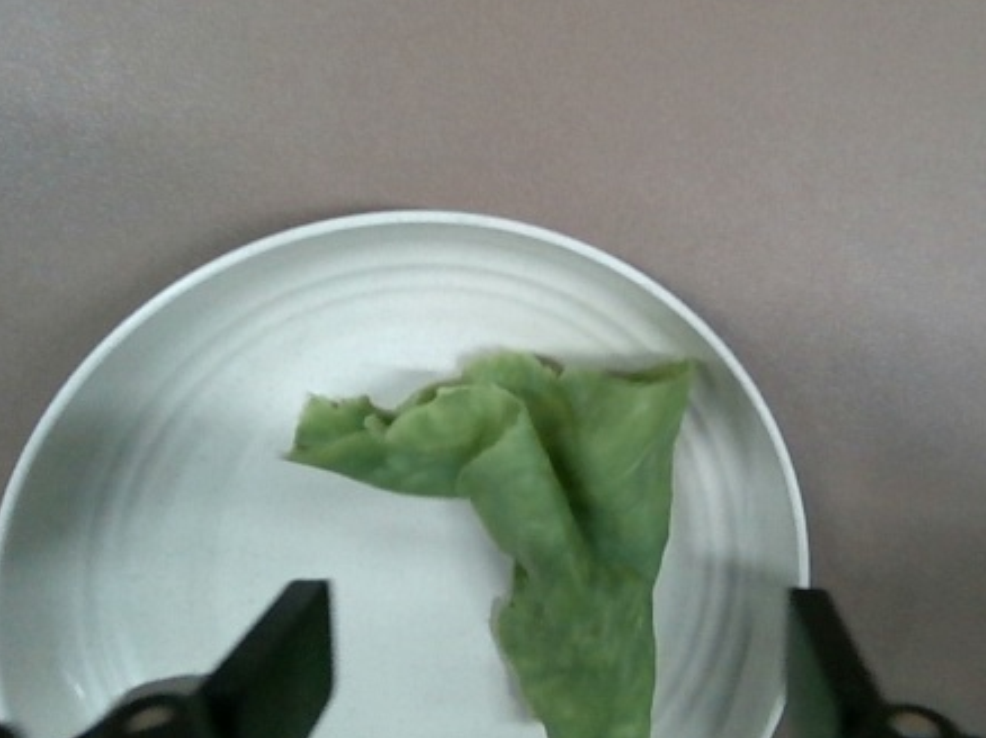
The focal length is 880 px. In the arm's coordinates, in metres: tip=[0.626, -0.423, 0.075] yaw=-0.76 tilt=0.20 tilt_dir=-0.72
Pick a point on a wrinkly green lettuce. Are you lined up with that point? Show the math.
Wrinkly green lettuce: at (559, 451)
Spot straight below the gripper: (532, 546)
Gap right in the picture ~ 0.007 m
Gap up in the picture ~ 0.023 m
Picture right, in the arm's axes = (cos(yaw), sin(yaw)) = (cos(-0.76), sin(-0.76)) = (0.725, -0.689)
Picture up, in the arm's axes = (-sin(yaw), cos(yaw)) = (0.689, 0.725)
Move = gap right * picture right + gap up * picture up = 0.007 * (0.725, -0.689) + 0.023 * (0.689, 0.725) = (0.021, 0.012) m
Target = tip + move = (0.626, -0.423) + (0.021, 0.012) = (0.647, -0.411) m
Distance to move = sqrt(0.021**2 + 0.012**2) = 0.024 m
Lined up (within 0.02 m)? 0.024 >= 0.02, so no
